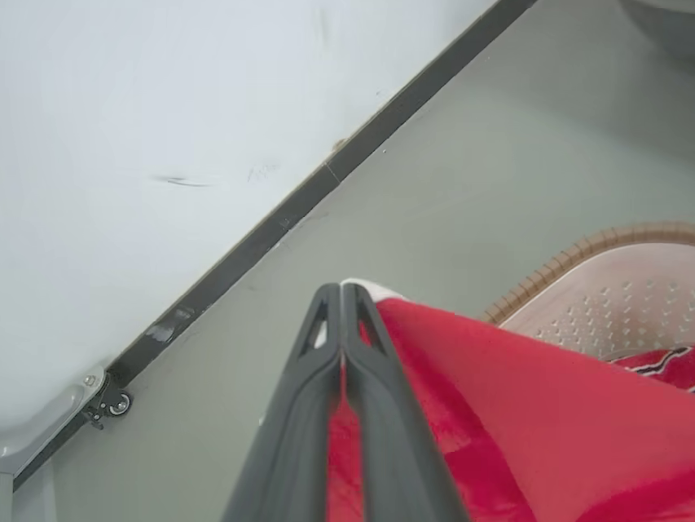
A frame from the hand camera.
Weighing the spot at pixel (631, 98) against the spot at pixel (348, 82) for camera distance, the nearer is the spot at pixel (631, 98).
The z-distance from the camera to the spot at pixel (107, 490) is 54.0cm.
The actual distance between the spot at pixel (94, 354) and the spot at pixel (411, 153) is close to 56.4cm.
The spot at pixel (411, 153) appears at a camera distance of 59.1cm.
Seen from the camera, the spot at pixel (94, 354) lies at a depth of 58.7cm.
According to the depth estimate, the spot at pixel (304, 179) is 60.4cm from the camera.
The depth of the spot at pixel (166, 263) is 56.9cm.
